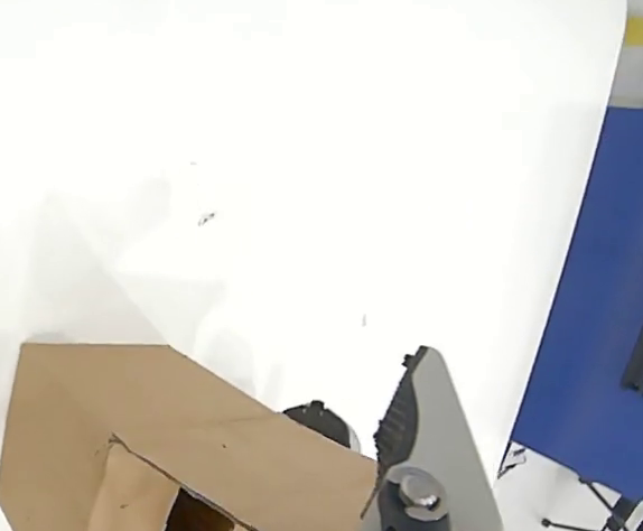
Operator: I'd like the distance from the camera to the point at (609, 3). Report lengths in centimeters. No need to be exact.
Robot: 50 cm.
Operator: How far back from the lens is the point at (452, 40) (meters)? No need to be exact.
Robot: The point at (452, 40) sits about 0.36 m away.
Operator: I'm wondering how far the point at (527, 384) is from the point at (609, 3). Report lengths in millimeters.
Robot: They're about 358 mm apart.
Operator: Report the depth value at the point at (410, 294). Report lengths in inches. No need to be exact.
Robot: About 16 in.
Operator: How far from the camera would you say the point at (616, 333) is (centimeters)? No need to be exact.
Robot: Close to 65 cm.
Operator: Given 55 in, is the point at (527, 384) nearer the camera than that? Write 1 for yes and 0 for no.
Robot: 1
